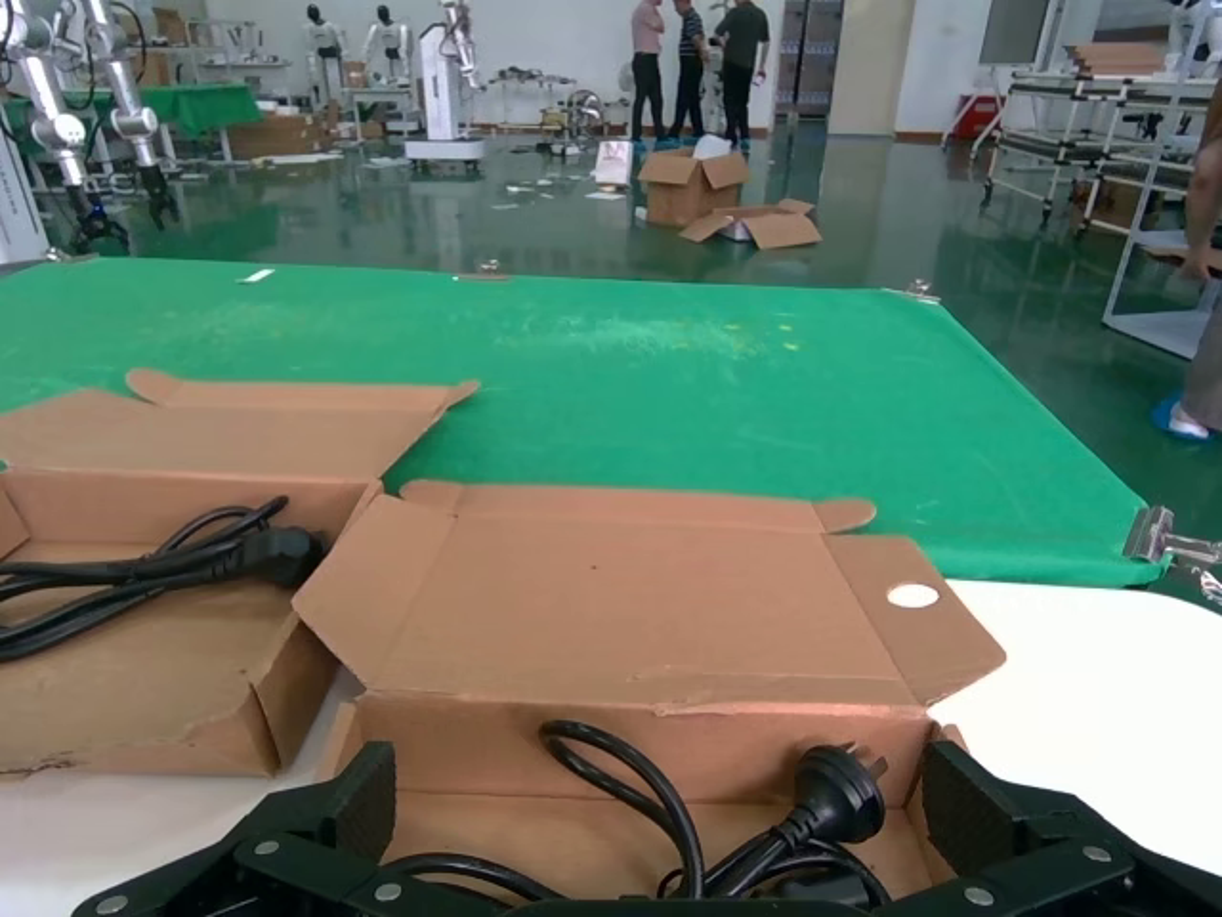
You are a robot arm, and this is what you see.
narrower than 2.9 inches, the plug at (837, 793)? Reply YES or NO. YES
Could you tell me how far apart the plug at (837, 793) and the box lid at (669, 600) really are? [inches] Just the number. 4.9
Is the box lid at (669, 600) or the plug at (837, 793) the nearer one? plug
